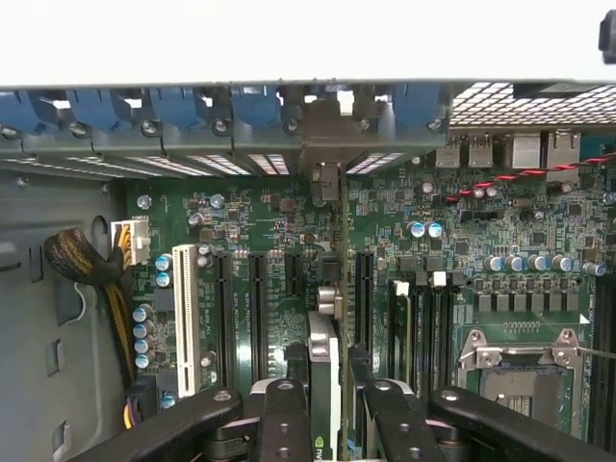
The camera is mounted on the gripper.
Input: how far the gpu @ column 324, row 367 from the spot at column 588, row 392
Round it. Say it as you would aloud.
Output: Eight inches.
Input: Need depth of the gpu @ column 324, row 367 from the camera. Round it. Say it as you would aloud.
Output: Five inches.
Input: Is it the silver CPU socket @ column 515, row 370 or the blue slot clips @ column 183, row 106 that's farther from the camera?
Output: The silver CPU socket.
Input: distance from camera to the spot at column 98, row 146? Round it. Say it as you would aloud.
Output: Four inches.
Input: From where this photo was taken, how far away is the spot at column 74, row 189? Round it. Say it as you would aloud.
Output: Seven inches.
Input: What depth would a depth sensor at the camera report for the green motherboard @ column 289, row 240? Round it. Say it as you would aloud.
Output: Nine inches.
Input: Going by depth from the camera, is the spot at column 588, row 392 the nearer one relative to the spot at column 534, row 151?
Output: No.
